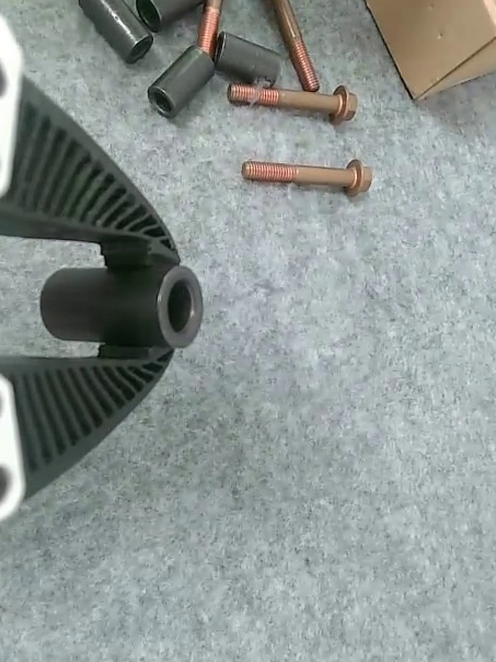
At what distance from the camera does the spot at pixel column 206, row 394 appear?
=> 24.8 centimeters
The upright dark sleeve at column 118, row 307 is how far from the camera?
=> 12.1 centimeters
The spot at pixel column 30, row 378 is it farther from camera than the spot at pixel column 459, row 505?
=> no
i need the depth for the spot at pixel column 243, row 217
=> 26.7 centimeters
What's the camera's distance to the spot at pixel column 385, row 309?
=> 29.9 centimeters
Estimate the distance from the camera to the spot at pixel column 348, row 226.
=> 29.5 centimeters
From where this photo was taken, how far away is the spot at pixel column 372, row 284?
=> 29.7 centimeters
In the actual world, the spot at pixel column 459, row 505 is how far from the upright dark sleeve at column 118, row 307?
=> 27.0 centimeters
